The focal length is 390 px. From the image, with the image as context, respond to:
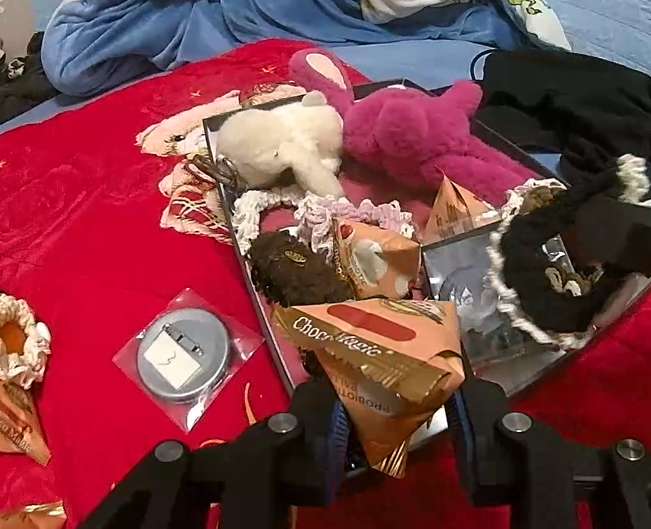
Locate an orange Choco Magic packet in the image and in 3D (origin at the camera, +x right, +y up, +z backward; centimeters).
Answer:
[389,358], at (1.5, -2.2, -8.8)

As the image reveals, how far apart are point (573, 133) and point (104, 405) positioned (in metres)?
0.448

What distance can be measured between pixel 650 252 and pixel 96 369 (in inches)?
9.86

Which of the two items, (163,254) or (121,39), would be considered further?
(121,39)

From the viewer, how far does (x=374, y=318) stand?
9.9 cm

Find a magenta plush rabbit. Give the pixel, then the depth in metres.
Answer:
(414, 127), 0.213 metres

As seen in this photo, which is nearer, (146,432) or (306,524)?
(306,524)

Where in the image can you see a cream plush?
(276, 146)

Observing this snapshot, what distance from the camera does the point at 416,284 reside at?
183 millimetres

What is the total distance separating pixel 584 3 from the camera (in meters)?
0.571

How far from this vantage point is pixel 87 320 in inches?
8.25

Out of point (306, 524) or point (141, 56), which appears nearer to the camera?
point (306, 524)

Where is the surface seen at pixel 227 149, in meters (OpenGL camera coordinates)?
(-0.065, 0.072, -0.234)

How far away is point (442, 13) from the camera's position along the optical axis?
0.691m

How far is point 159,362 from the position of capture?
18.3 centimetres

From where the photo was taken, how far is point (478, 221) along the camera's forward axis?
0.193 metres

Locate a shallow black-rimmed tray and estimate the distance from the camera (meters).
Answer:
[526,380], 0.156 meters

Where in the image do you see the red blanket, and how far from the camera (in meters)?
(83, 196), 0.319 meters

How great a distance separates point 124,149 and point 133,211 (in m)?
0.142

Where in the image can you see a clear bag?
(186, 355)

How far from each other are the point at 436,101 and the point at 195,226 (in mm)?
189

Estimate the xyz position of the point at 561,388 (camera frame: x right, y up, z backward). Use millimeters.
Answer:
(115, -65, -158)

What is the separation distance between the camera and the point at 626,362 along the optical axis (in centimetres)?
16.0
